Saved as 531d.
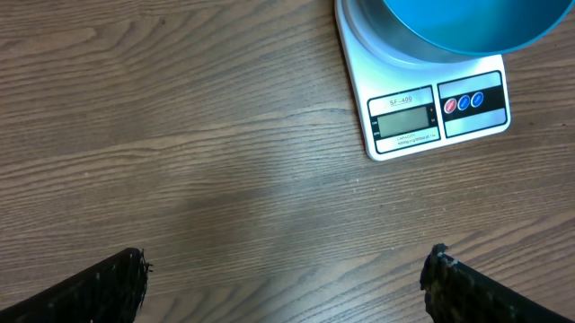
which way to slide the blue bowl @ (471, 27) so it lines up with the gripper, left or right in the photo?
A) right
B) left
B
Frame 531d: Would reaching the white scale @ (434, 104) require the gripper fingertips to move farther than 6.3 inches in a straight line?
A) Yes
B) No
A
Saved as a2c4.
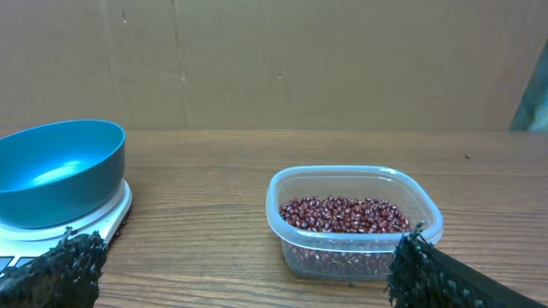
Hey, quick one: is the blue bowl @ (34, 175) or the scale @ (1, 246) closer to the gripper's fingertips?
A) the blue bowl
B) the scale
B
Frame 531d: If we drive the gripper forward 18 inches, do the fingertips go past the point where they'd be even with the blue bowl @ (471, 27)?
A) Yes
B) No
A
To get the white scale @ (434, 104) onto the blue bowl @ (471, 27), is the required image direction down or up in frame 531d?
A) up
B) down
A
